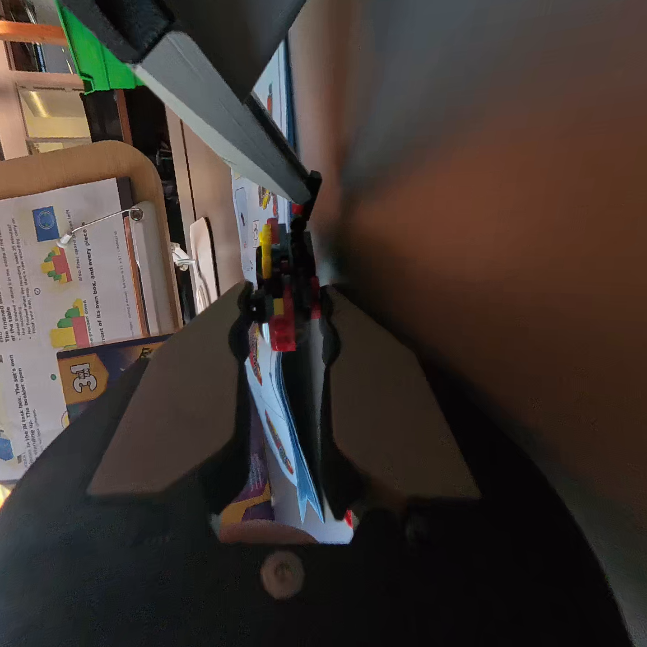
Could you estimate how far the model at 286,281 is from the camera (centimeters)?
12.1
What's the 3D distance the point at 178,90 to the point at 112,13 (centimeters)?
1.8
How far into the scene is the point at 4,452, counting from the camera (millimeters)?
350
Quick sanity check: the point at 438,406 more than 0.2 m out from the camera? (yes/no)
No
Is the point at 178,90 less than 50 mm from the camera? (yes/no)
No
